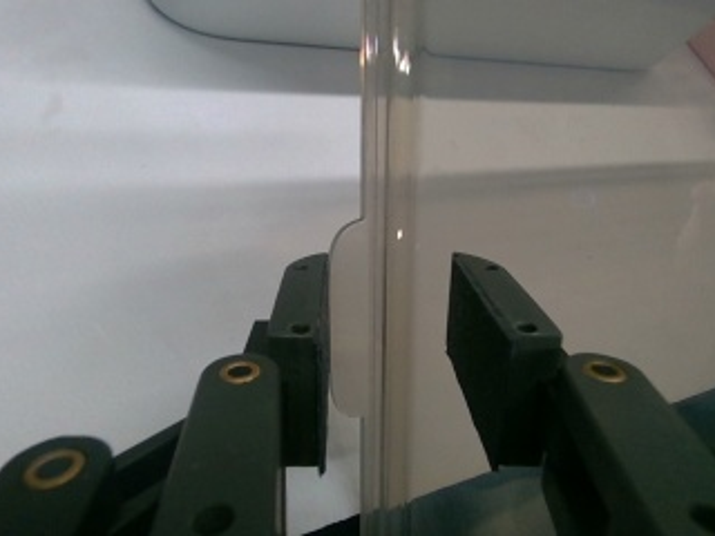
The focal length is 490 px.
the grey tray at pixel column 537, row 34 or the spot at column 289, row 376 nearer camera: spot at column 289, row 376
the spot at column 206, row 88 distance from viewpoint (inches): 7
the spot at column 521, row 271 depth estimate (inches): 7
the spot at column 45, row 293 camera distance (inches): 5
